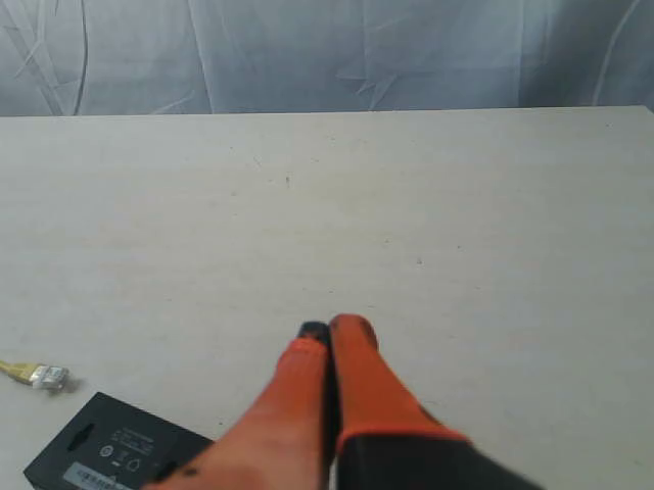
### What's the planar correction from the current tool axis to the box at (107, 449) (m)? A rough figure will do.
left by 0.12 m, down by 0.13 m

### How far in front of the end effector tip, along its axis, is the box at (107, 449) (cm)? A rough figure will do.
roughly 11 cm

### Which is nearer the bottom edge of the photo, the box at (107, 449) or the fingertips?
the box at (107, 449)

